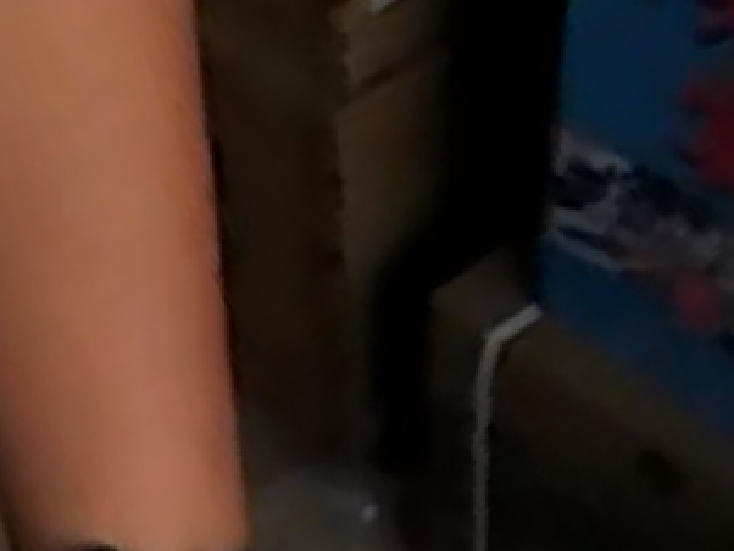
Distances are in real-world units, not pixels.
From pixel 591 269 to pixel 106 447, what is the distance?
95.9 centimetres

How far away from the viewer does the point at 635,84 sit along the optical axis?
4.064 ft

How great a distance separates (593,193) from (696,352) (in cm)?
12.9

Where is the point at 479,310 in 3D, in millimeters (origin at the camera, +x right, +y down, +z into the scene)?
(83, 26, 1426)

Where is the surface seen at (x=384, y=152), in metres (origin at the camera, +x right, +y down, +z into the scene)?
(0.013, -0.090, 1.425)

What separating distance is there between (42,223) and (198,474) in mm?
61

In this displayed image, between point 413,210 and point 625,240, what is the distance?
0.195m

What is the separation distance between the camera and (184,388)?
0.412 m

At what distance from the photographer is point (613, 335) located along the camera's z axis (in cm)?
135.4

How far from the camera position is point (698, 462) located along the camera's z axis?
1.338m

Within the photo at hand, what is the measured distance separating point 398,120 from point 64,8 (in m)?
1.001

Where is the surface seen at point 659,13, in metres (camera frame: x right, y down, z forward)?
(0.183, -0.164, 1.197)

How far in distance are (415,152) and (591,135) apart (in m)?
0.178

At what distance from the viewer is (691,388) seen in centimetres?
131.8

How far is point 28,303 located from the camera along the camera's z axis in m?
0.414

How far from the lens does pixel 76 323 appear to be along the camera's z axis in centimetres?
41.0

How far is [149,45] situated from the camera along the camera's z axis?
0.413 meters

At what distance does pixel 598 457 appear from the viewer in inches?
55.46
